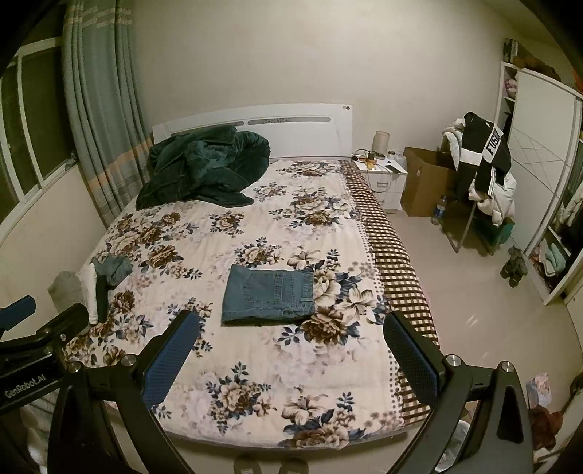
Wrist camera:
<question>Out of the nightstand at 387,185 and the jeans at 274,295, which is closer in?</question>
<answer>The jeans is closest.</answer>
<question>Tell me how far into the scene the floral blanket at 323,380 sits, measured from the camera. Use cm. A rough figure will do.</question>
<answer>Maybe 60 centimetres.</answer>
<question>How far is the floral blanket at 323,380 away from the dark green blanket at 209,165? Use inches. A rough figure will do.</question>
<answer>They're about 50 inches apart.</answer>
